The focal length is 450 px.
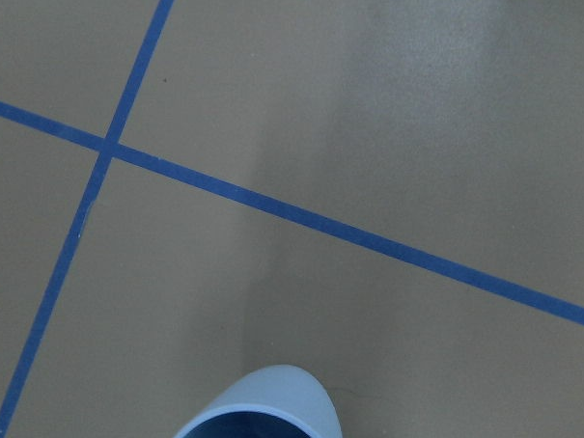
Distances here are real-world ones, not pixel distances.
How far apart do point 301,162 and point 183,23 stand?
112 millimetres

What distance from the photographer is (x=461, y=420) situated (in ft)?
0.825

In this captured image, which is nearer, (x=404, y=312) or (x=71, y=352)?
(x=404, y=312)

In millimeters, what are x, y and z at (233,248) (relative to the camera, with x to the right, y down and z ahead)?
(-35, 18, 267)

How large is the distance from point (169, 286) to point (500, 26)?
24.4cm

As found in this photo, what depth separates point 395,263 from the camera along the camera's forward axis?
0.838 ft

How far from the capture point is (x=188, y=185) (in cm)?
27.0

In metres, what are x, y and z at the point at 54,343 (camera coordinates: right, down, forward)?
(-0.150, 0.079, 0.283)

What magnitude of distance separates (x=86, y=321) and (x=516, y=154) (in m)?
0.275

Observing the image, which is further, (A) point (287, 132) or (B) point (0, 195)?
(B) point (0, 195)

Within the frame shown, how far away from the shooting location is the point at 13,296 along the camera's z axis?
11.32 inches

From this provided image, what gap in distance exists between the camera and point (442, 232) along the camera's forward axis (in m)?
0.252

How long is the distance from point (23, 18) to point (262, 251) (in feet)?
0.701

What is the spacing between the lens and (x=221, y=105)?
0.877 feet

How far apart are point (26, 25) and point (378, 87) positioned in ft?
0.742

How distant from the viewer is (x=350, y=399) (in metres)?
0.259

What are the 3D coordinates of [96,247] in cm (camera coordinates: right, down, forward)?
(-12.2, 1.8, 27.9)

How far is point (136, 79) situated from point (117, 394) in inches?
7.70

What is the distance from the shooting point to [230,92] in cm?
26.7

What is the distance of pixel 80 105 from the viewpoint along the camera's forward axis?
0.280 meters

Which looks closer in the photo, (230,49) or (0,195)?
(230,49)
